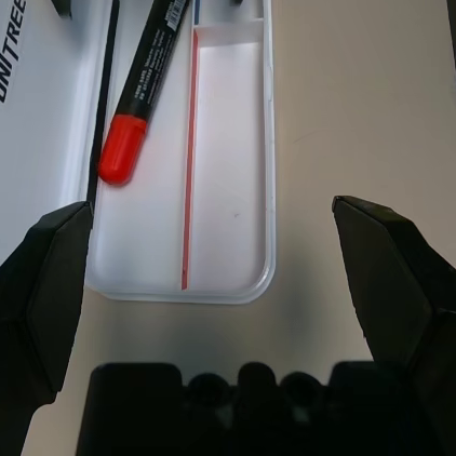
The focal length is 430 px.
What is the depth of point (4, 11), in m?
0.179
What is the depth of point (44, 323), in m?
0.087
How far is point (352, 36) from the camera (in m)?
0.215
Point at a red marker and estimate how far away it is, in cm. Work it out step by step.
Position in the image: (135, 105)
Endpoints: (129, 71), (162, 82)
Apparent span = √((162 - 129)² + (82 - 71)²) = 35 px
Actual span ≈ 1.7 cm
Depth = focal length × actual span / apparent span = 430 × 1.7 / 35 = 20.9 cm
